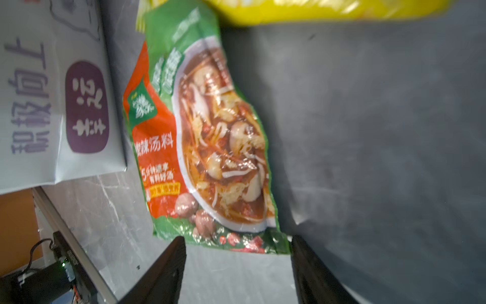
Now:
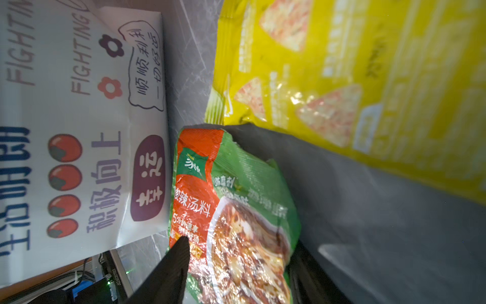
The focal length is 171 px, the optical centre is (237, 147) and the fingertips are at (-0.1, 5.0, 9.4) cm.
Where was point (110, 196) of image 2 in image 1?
[37, 113]
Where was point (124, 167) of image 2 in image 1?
[53, 85]
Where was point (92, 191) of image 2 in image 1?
[12, 101]
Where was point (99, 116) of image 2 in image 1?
[11, 15]
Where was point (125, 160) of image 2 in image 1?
[53, 78]
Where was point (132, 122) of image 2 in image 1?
[58, 39]
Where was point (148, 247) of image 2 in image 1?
[102, 206]
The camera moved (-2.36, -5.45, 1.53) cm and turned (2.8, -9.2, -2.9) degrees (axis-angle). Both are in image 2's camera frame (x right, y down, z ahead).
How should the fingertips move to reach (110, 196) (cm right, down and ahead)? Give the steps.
In image 1: (37, 113)
Lens distortion: small
With the camera's turn undone = (37, 113) rotated by (-2.8, 9.2, 2.9) degrees = (95, 118)
Disparity in y = 118 - 196 = -78 px
Pixels from centre = 118 - 147 = -29 px
Depth = (focal length · move down - pixels from centre · move ahead) / disparity = (171 · (-5.45) - (-29) · 1.53) / (-78) = (-931.95 - (-44.37)) / (-78) = -887.58 / (-78) = 11.4 cm
Right of the camera ≈ -8.5 cm
Down from the camera ≈ 3.1 cm
Offset = (right, down, depth) - fingertips = (-8.5, 3.1, 11.4) - (-0.1, 5.0, 9.4) = (-8.4, -1.9, 2.0) cm
Between the fingers? no
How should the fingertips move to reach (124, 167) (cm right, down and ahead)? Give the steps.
In image 1: (53, 85)
Lens distortion: small
With the camera's turn undone = (53, 85) rotated by (-2.8, 9.2, 2.9) degrees = (109, 95)
Disparity in y = 95 - 167 = -72 px
Pixels from centre = 95 - 147 = -52 px
Depth = (focal length · move down - pixels from centre · move ahead) / disparity = (171 · (-5.45) - (-52) · 1.53) / (-72) = (-931.95 - (-79.56)) / (-72) = -852.39 / (-72) = 11.8 cm
Right of the camera = (x - centre x) · depth / focal length = (124 - 237) · 11.8 / 171 = -7.8 cm
Down from the camera = (y - centre y) · depth / focal length = (167 - 147) · 11.8 / 171 = 1.4 cm
Offset = (right, down, depth) - fingertips = (-7.8, 1.4, 11.8) - (-0.1, 5.0, 9.4) = (-7.7, -3.6, 2.4) cm
Between the fingers? no
